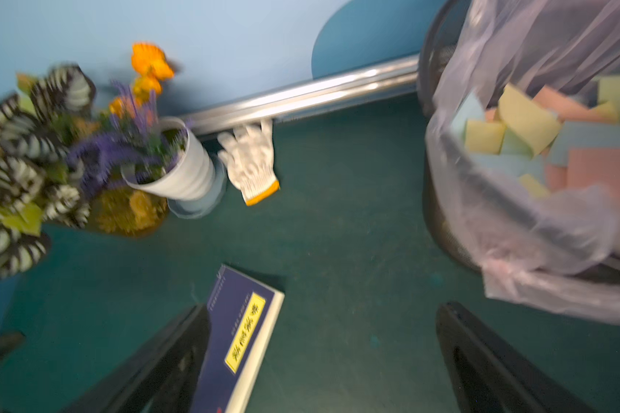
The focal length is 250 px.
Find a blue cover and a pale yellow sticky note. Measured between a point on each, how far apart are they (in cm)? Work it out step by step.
Blue cover: at (234, 289), depth ~ 42.8 cm
Pale yellow sticky note: at (535, 124), depth ~ 25.8 cm
Difference in the image plane ~ 43.8 cm
Depth difference = 42.8 - 25.8 = 17.0 cm
Total distance = sqrt(difference in the image plane**2 + depth difference**2) = sqrt(43.8**2 + 17.0**2) = 47.0 cm
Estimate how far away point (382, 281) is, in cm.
37.2
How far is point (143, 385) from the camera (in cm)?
6.2
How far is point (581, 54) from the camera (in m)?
0.22
